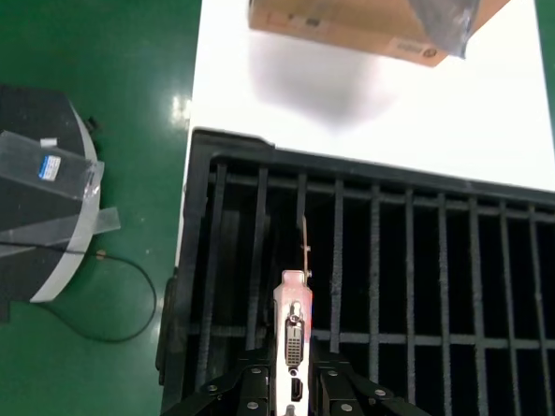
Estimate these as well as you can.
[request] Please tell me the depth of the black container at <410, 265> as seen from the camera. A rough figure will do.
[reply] 15 inches
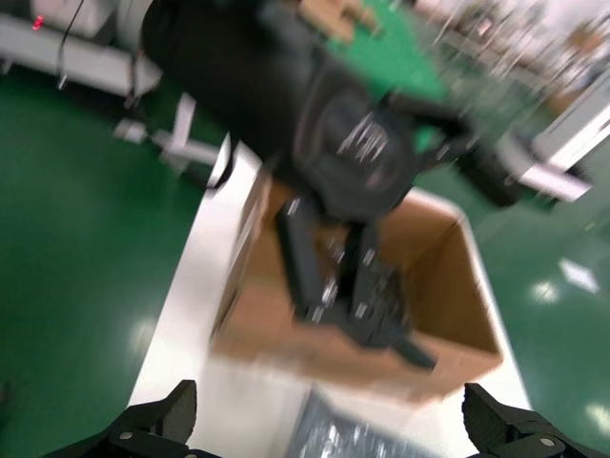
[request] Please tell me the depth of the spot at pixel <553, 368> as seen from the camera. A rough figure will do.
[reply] 69 inches
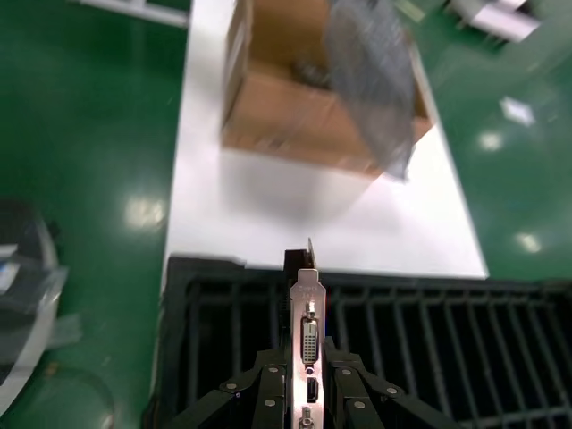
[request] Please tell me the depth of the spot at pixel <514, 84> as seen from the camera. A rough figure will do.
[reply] 107 inches
